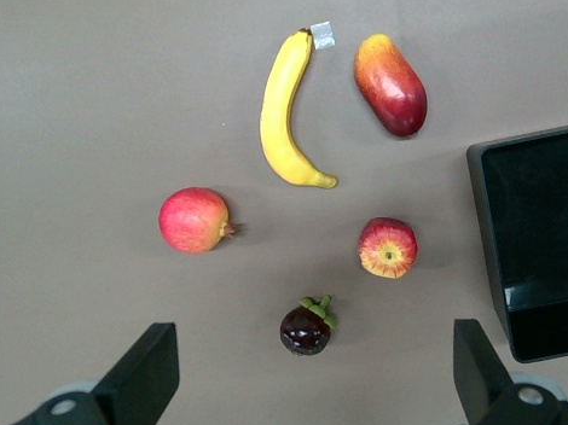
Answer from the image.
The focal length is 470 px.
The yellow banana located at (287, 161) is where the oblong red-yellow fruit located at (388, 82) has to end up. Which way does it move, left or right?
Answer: left
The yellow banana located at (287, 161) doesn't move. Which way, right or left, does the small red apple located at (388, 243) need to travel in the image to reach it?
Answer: left
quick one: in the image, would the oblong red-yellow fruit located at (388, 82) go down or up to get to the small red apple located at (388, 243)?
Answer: down
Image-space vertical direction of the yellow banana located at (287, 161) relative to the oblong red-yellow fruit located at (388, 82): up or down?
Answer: down
